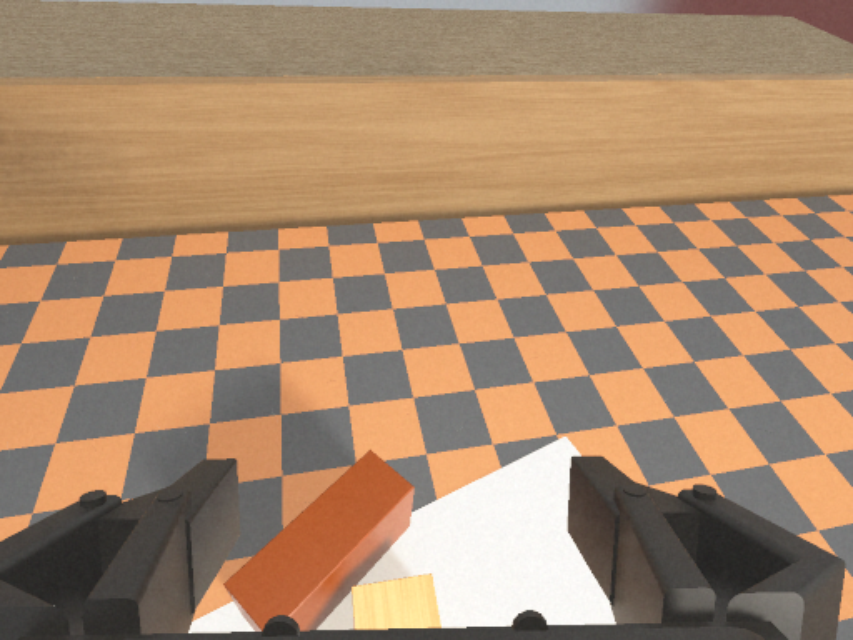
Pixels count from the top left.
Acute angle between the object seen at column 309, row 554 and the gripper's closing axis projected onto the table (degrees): 48
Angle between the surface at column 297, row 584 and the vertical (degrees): 90
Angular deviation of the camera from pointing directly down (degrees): 45
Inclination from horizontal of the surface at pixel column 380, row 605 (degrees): 0
